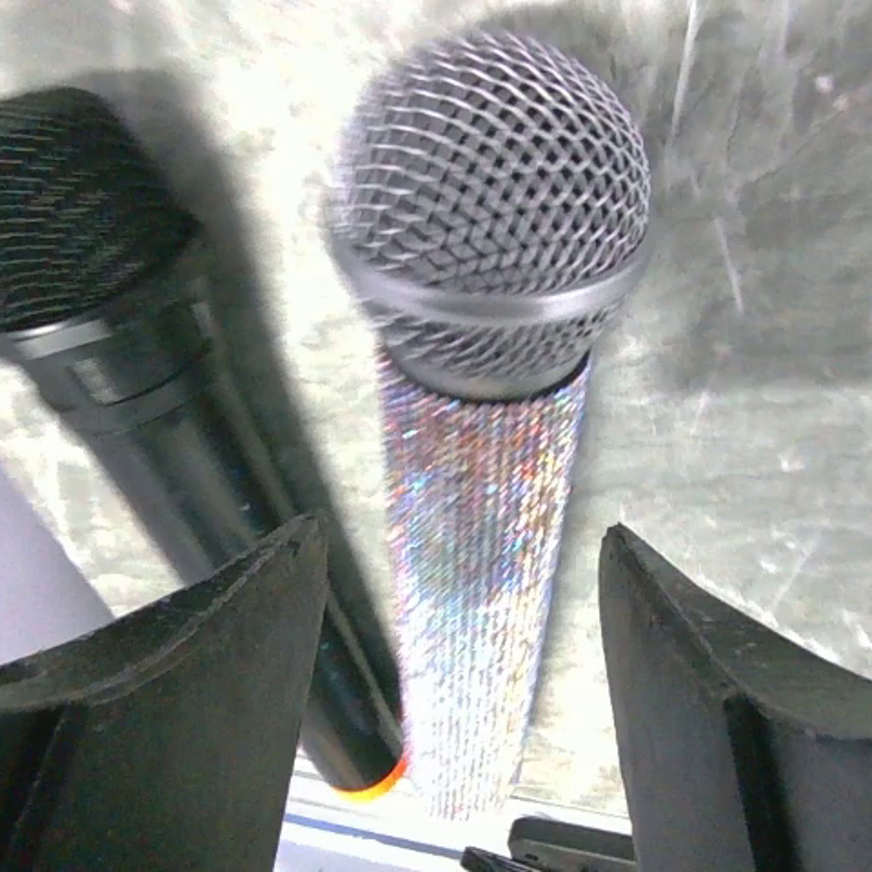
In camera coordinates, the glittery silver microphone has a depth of 0.10 m.
